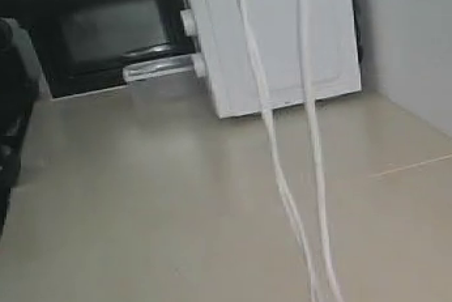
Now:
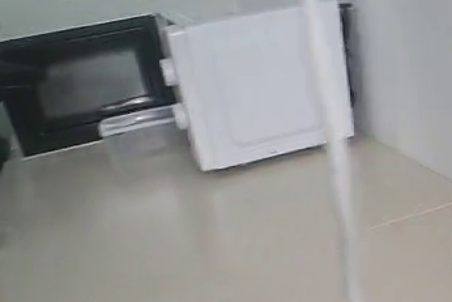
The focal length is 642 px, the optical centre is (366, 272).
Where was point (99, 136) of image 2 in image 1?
[124, 81]
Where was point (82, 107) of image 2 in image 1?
[107, 53]
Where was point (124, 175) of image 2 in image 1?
[146, 119]
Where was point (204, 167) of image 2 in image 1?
[221, 115]
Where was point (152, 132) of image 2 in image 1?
[173, 79]
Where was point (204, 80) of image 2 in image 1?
[223, 31]
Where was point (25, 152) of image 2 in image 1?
[54, 94]
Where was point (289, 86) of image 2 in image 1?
[302, 40]
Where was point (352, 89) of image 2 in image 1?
[359, 45]
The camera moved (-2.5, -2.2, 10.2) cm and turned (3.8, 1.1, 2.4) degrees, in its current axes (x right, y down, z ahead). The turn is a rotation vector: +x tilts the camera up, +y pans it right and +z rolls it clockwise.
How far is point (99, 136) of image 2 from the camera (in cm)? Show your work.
Match in image 1: (124, 81)
Lens distortion: small
Without the rotation = (124, 81) rotated by (-3.8, -1.1, -2.4) degrees = (107, 136)
Shift in x = 107 - 99 = 8 px, too small to triangulate
Depth: about 157.3 cm
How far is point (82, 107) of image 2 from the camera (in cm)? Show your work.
Match in image 1: (107, 53)
Lens distortion: small
Without the rotation = (107, 53) rotated by (-3.8, -1.1, -2.4) degrees = (90, 109)
Shift in x = 90 - 82 = 8 px, too small to triangulate
Depth: about 155.7 cm
